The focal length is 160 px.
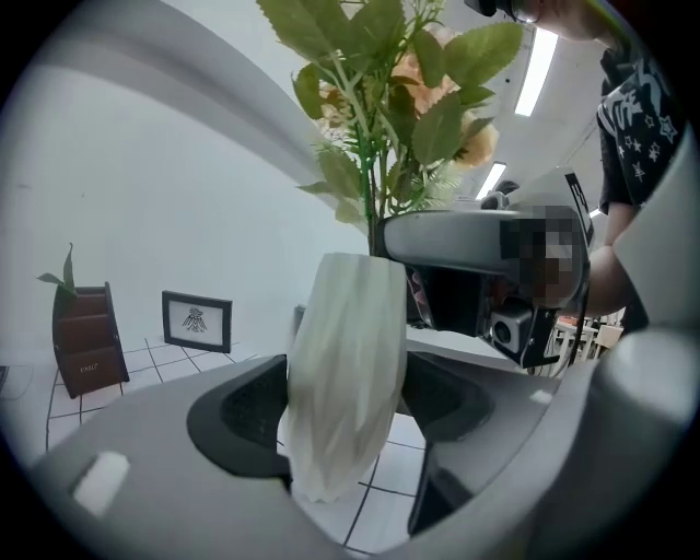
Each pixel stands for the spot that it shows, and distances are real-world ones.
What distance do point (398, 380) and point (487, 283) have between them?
4.11 inches

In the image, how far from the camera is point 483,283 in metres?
0.108

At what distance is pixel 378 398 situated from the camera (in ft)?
0.215

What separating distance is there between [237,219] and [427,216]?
56.8cm

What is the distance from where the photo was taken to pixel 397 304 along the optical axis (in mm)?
72

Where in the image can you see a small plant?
(69, 272)

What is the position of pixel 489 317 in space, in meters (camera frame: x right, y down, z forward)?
(0.124, 0.034, 0.115)

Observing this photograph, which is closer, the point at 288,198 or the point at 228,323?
the point at 228,323

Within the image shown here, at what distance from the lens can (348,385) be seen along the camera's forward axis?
0.214 ft

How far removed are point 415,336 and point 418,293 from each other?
561 mm

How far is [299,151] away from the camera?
0.605 meters

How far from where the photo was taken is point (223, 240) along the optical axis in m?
0.429

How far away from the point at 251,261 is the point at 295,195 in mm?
348

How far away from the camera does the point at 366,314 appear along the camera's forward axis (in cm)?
6.8

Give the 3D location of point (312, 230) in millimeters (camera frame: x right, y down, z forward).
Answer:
(-169, -239, 797)

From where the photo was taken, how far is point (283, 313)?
0.717 metres

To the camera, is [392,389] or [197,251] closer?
[392,389]

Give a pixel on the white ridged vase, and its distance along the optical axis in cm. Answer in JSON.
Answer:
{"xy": [343, 360], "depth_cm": 6.6}

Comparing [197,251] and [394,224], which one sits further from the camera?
[197,251]
